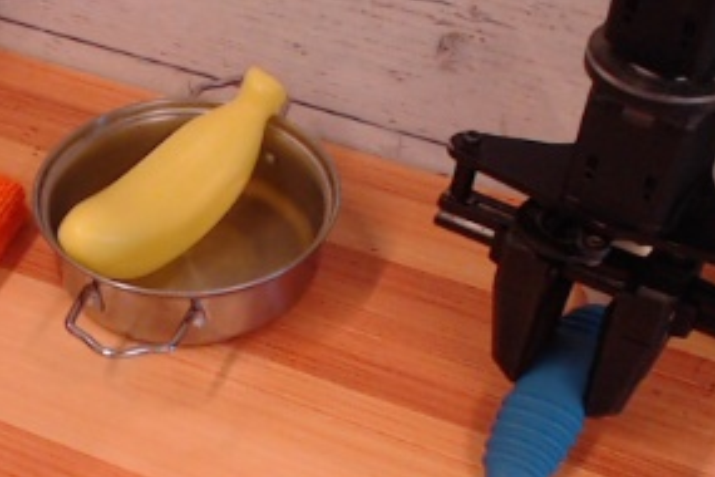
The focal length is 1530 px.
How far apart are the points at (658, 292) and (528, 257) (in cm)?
3.7
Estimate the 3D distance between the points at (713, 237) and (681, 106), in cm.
4.9
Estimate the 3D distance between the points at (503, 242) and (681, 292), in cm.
5.1
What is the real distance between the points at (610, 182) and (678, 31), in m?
0.048
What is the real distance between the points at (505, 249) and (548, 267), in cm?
1.3
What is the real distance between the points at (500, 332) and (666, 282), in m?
0.054
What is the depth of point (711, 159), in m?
0.430
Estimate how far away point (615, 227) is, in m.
0.413
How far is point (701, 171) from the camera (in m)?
0.424
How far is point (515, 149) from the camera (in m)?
0.438
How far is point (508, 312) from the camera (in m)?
0.449
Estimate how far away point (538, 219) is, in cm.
43.5
